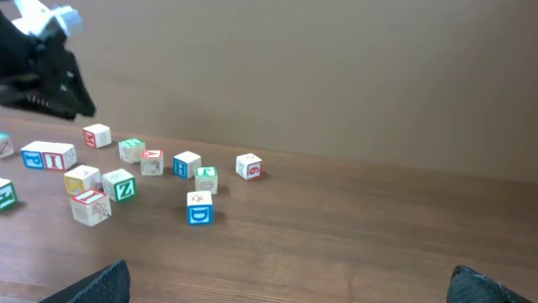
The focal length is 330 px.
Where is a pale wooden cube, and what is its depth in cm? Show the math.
Position in the image: (90, 203)
Edges: (73, 215), (108, 199)
Apparent span = sqrt((108 - 73)^2 + (215 - 199)^2) = 38 px
Actual span ≈ 4.2 cm
Depth = focal length * actual span / apparent span = 330 * 4.2 / 38 = 36.5 cm
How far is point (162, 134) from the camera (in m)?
0.635
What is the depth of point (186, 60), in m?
0.569
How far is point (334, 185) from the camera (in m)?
0.527
